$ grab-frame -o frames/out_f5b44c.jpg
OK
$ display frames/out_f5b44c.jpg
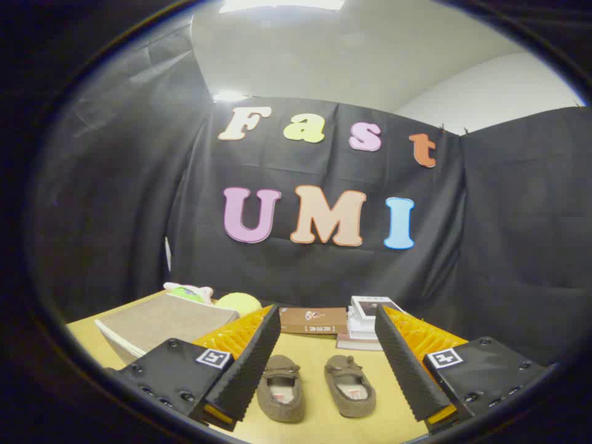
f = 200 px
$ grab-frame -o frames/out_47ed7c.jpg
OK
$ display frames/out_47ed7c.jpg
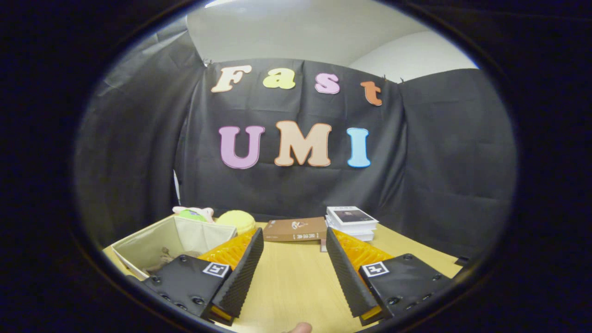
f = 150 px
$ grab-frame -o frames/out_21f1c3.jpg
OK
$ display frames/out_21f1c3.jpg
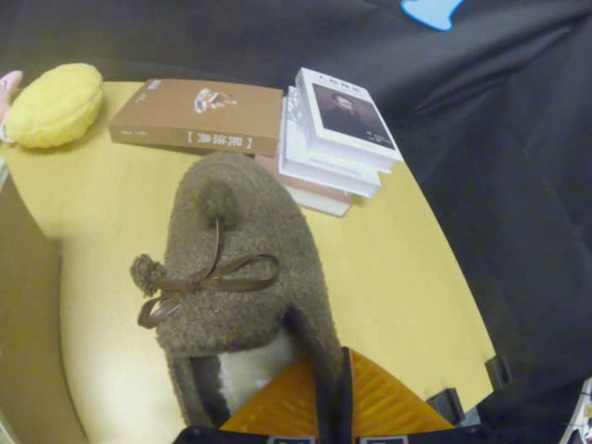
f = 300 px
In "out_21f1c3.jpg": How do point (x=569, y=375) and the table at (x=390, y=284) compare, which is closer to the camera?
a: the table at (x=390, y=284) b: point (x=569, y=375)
a
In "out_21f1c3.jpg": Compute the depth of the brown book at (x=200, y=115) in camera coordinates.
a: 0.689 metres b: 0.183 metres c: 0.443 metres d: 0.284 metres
c
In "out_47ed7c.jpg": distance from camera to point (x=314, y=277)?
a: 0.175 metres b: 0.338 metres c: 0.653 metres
b
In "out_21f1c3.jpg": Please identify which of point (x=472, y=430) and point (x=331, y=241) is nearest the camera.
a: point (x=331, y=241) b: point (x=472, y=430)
b
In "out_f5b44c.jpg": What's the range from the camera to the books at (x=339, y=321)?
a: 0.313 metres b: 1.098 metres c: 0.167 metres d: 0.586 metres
d
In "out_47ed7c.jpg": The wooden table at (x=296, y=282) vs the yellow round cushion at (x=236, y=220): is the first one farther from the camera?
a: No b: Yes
a
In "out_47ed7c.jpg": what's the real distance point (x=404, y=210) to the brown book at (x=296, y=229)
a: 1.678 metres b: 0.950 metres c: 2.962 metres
b
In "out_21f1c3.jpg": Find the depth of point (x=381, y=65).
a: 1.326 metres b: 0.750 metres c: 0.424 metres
b
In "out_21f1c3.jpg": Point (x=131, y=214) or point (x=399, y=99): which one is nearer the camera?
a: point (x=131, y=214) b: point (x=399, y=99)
a
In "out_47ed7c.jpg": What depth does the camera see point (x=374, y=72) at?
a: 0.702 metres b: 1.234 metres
b
